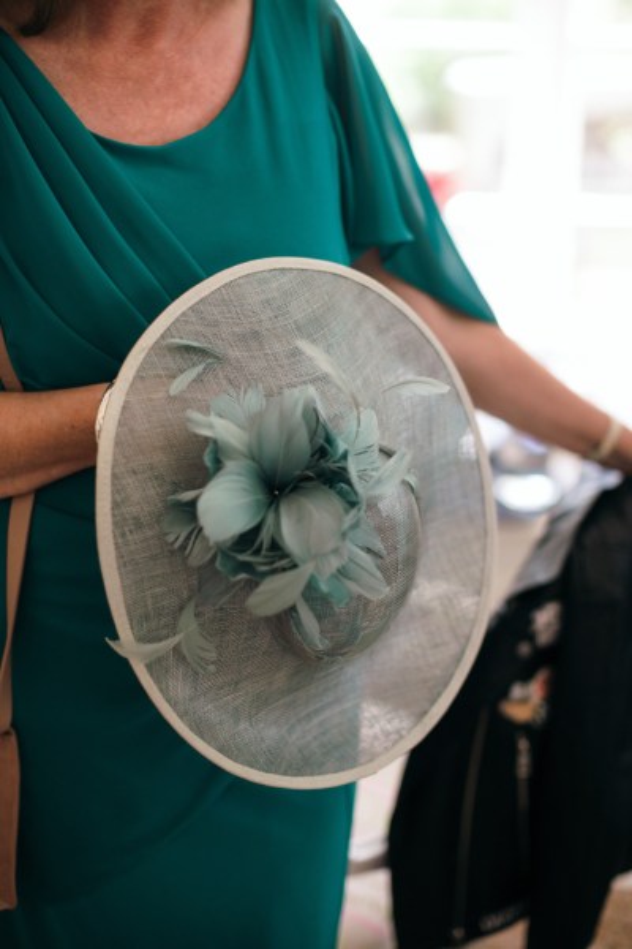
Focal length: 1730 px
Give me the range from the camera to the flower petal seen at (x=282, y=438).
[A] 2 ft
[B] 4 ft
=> B
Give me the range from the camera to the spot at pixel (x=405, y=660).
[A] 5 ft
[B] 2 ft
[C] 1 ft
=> A
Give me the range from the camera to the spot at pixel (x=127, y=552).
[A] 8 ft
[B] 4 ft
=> B
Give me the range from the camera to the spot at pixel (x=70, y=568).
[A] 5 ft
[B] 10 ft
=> A
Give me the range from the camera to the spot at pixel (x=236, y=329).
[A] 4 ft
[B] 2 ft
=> A
